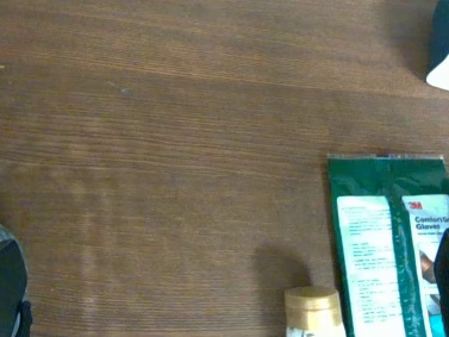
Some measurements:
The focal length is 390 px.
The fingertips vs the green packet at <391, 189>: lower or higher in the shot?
lower
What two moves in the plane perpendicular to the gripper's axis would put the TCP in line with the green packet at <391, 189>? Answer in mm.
right 178 / down 168
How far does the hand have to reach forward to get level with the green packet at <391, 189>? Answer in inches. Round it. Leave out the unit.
10
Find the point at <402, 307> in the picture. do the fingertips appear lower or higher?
higher
